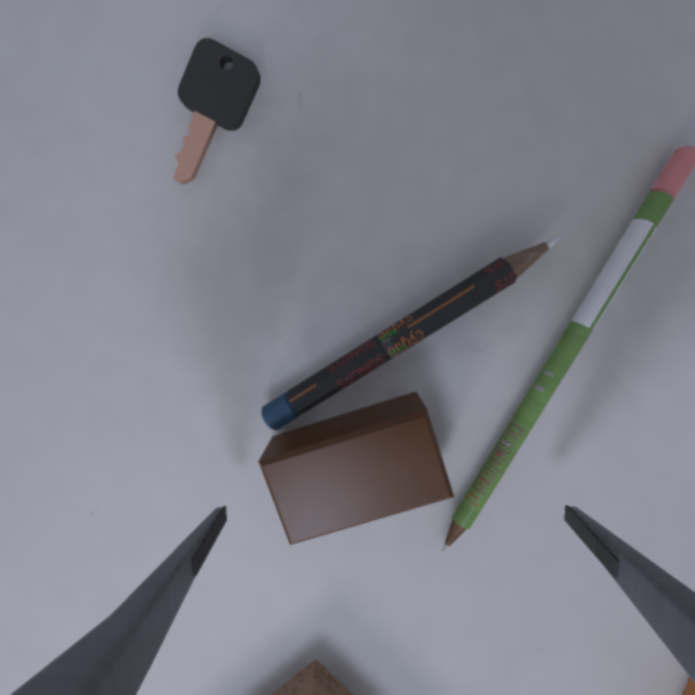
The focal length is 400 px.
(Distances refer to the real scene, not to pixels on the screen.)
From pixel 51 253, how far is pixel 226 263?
5.8cm

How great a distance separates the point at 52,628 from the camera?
0.152 meters

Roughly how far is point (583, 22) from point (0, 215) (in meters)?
0.192

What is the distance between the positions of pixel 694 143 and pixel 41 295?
0.215 m

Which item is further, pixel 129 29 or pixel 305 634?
pixel 305 634

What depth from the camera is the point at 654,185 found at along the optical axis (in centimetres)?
12.1

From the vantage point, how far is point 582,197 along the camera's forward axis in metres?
0.125

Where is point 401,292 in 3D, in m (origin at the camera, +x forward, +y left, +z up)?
(0.131, -0.018, 0.018)

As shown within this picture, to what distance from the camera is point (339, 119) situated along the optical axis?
0.123 metres

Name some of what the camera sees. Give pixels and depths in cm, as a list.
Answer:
- key (212, 99): 12.0 cm
- pencil (401, 335): 12.4 cm
- pen (573, 338): 12.5 cm
- block (355, 468): 11.5 cm

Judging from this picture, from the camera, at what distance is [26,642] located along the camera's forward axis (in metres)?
0.153

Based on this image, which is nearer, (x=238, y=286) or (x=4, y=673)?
(x=238, y=286)

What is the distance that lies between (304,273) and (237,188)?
3.4cm

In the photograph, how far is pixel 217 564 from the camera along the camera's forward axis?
0.480 ft

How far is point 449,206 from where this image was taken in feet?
0.415

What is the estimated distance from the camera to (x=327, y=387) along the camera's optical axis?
12.7cm

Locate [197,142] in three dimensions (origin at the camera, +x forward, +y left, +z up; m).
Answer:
(0.122, 0.046, 0.063)
